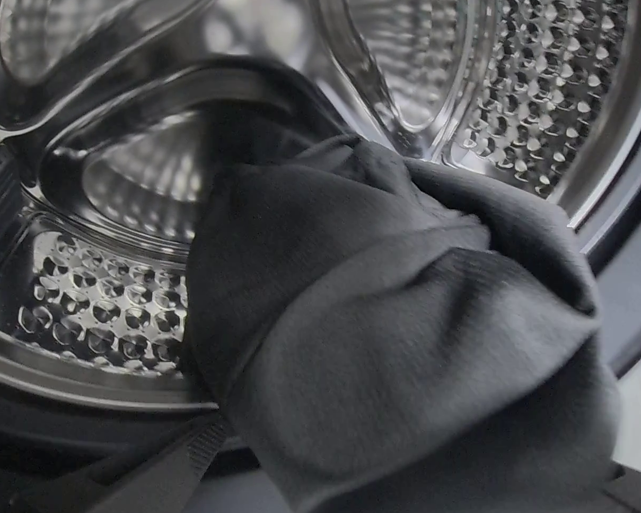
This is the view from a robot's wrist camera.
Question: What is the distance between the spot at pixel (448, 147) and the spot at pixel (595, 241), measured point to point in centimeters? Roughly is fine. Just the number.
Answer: 26

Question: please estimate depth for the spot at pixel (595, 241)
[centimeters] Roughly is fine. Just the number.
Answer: 11

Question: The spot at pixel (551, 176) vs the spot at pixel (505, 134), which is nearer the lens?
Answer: spot at pixel (551, 176)

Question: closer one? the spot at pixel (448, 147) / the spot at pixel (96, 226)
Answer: spot at pixel (96, 226)

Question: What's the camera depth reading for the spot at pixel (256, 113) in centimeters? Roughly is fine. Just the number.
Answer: 23

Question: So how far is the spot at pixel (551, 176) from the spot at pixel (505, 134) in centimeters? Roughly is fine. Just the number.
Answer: 7

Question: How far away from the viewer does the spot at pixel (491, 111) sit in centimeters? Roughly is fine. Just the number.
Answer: 26

